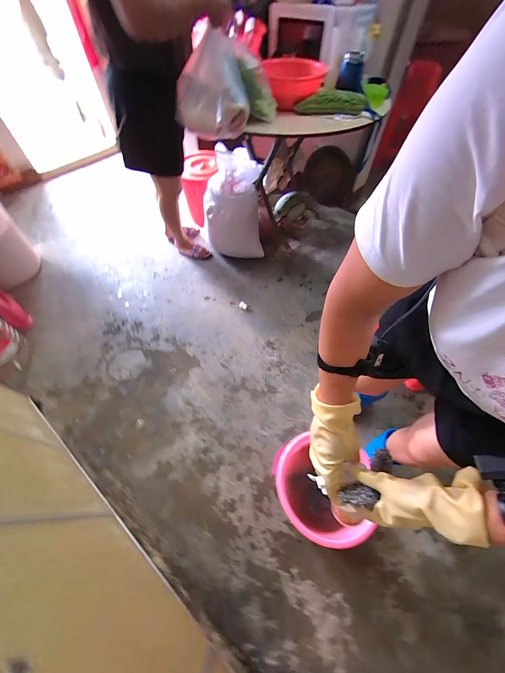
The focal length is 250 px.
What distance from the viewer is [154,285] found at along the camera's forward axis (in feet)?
5.064

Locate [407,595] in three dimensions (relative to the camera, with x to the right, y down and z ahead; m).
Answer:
(0.503, 0.840, 0.826)

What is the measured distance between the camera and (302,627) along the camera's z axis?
0.774 metres

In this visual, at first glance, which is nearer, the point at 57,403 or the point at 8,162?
the point at 57,403

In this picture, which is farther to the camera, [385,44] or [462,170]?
[385,44]

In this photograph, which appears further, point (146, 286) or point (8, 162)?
point (8, 162)

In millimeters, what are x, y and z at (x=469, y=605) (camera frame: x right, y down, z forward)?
(701, 869, 821)

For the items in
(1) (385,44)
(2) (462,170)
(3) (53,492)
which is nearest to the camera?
(2) (462,170)

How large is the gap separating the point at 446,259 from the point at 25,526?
31.35 inches

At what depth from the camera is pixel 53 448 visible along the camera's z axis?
2.814ft

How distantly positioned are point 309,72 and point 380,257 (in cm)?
120.0

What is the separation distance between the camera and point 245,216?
1.466 metres

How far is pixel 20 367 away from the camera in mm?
1176

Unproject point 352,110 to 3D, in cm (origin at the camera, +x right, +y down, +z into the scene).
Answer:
(40.0, -90.6, 102.4)

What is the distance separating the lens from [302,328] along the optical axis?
1.402 metres

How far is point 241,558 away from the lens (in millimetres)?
867

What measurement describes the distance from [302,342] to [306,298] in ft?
1.066

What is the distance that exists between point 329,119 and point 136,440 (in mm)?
1523

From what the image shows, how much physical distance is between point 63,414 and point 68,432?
0.083 meters

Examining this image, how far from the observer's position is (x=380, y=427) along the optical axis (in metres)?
1.122

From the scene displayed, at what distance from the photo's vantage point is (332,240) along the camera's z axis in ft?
5.875

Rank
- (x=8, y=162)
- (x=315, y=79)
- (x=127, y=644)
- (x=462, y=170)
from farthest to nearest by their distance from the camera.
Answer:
1. (x=8, y=162)
2. (x=315, y=79)
3. (x=127, y=644)
4. (x=462, y=170)

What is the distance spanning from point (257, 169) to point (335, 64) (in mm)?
515
